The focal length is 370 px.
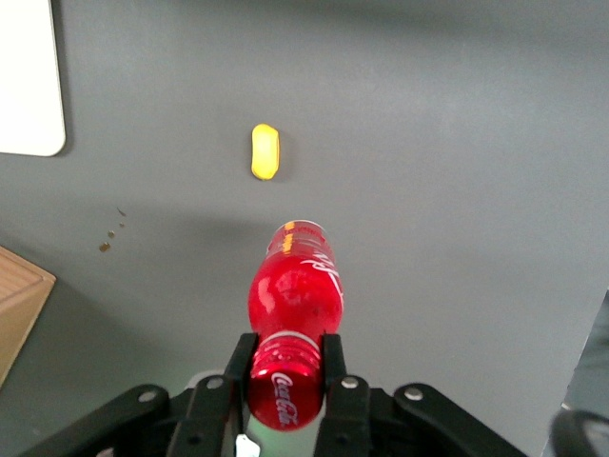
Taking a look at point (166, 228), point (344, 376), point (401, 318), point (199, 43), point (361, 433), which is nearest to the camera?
point (361, 433)

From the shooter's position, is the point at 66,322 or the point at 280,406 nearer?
the point at 280,406

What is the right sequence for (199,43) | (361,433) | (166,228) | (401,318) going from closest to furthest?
(361,433)
(199,43)
(166,228)
(401,318)

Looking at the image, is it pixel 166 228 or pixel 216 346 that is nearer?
pixel 166 228

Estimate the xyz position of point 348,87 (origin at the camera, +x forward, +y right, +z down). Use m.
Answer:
(0.550, 0.060, -0.213)

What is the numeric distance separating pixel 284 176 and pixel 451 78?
0.293 meters

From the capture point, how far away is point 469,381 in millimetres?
695

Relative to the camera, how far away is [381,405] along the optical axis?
10.5 centimetres

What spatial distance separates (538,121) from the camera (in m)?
0.562

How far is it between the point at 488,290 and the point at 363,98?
1.297ft

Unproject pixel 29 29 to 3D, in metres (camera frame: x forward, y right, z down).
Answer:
(0.530, -0.406, -0.291)

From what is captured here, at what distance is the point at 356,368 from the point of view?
68.9 centimetres

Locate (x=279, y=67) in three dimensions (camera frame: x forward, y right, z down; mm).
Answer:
(543, -44, -240)

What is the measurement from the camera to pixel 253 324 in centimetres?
16.6

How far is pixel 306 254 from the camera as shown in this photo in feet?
0.633

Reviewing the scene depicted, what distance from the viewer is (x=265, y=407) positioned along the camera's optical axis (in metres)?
0.116

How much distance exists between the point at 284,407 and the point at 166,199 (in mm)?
546

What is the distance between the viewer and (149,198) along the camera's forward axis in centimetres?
60.1

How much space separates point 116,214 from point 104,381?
1.114ft

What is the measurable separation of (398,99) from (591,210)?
0.375 metres

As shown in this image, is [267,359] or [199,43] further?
[199,43]

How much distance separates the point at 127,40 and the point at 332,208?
0.398m

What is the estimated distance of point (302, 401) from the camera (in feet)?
0.378
